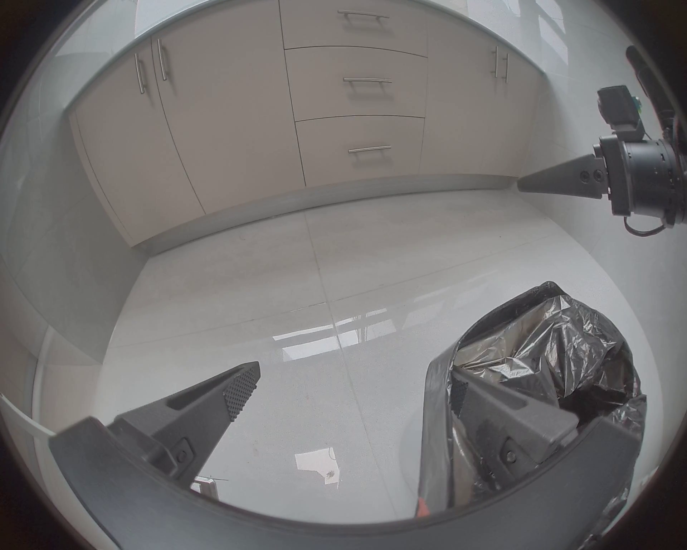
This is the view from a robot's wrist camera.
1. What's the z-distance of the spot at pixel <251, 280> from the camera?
47.5cm
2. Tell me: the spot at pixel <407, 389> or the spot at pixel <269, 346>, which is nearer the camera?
the spot at pixel <407, 389>
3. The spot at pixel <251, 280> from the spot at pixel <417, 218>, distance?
59.4cm
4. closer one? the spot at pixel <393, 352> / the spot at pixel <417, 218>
the spot at pixel <393, 352>
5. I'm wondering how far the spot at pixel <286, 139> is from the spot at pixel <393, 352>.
63.3cm
